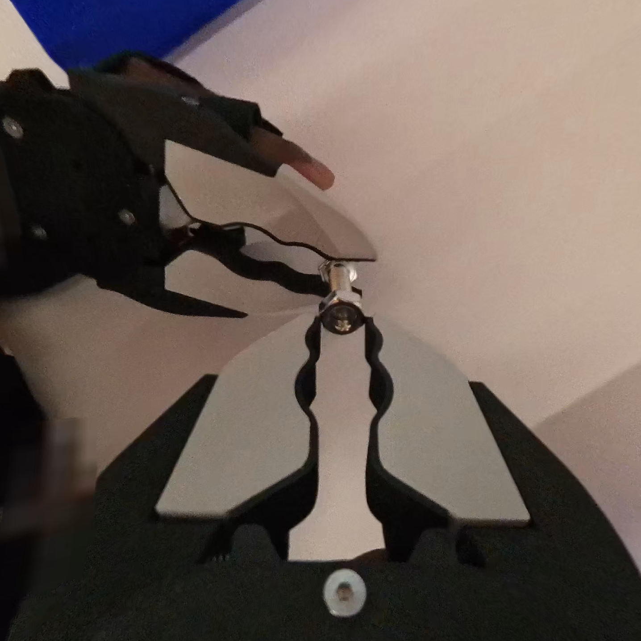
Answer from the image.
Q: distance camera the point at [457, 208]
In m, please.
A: 0.244 m
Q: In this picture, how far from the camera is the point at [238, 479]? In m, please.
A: 0.067 m
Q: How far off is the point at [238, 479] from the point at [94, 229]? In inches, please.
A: 5.4 in
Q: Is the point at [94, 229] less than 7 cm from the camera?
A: no
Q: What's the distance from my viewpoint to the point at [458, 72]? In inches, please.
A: 10.3 in
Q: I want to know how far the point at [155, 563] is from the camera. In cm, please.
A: 5.4 cm
